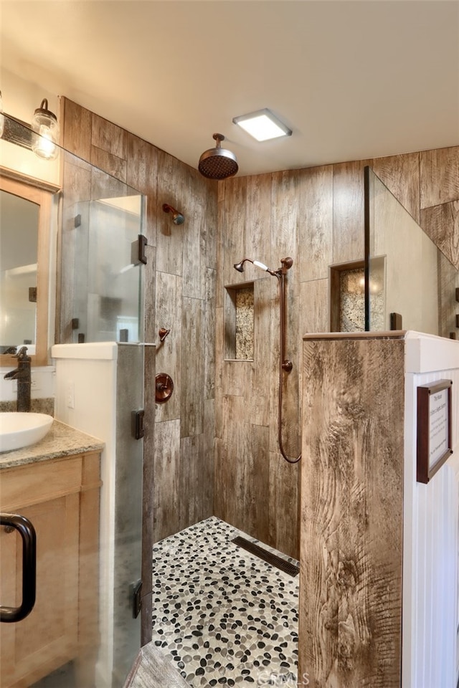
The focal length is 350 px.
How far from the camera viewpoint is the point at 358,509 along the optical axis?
0.89 metres

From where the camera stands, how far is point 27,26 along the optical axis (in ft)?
4.80

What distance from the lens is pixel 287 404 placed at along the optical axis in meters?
2.44

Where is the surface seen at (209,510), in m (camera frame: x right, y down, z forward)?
(-0.17, 1.36, 2.88)

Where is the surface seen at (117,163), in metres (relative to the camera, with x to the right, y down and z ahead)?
(-0.70, -1.13, 2.21)

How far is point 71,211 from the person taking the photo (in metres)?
1.81

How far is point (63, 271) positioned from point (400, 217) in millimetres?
1485

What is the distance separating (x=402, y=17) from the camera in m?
1.31

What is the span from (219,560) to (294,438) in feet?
3.07

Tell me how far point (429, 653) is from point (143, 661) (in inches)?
50.4

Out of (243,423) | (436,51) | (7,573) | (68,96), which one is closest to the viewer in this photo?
(7,573)

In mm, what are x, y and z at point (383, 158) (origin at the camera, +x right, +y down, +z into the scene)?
(966, -1165, 2215)

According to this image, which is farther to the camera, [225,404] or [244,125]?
[225,404]

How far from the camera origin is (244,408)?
273 cm

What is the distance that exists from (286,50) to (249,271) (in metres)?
1.40

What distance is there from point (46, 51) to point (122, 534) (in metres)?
2.18

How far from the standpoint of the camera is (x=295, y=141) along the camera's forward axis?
2.14 meters

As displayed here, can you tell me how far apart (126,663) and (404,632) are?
1325mm

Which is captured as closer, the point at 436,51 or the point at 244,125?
the point at 436,51

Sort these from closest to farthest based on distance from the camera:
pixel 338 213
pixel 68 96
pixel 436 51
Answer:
pixel 436 51 → pixel 68 96 → pixel 338 213

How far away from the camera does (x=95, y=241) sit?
179cm

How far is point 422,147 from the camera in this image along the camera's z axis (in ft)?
6.76

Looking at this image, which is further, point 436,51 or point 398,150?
point 398,150
